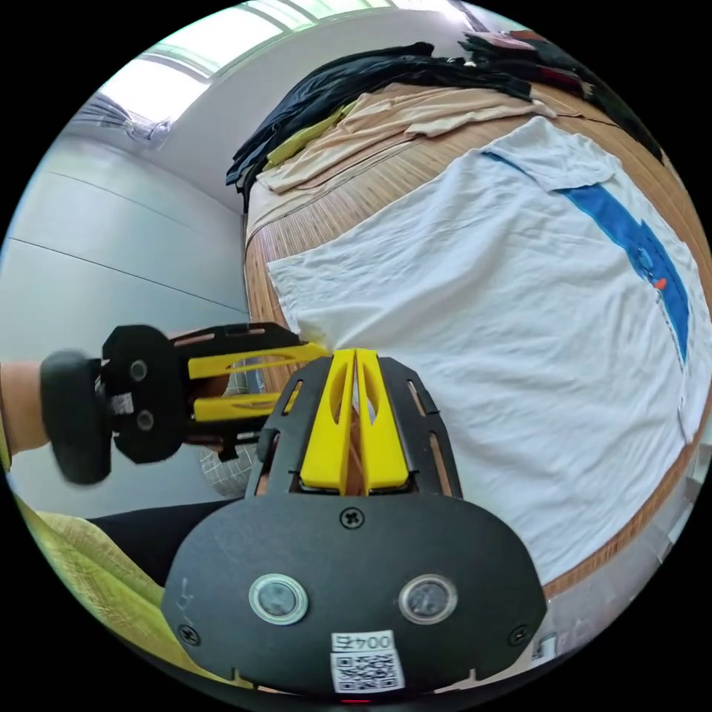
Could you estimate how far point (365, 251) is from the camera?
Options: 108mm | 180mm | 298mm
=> 298mm
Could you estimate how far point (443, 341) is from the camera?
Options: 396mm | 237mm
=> 237mm
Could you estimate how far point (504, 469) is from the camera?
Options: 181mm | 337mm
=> 181mm
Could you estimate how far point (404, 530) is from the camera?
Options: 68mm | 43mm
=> 43mm
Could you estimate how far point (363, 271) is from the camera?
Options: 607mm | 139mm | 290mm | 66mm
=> 290mm
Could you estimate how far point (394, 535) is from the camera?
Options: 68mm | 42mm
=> 42mm
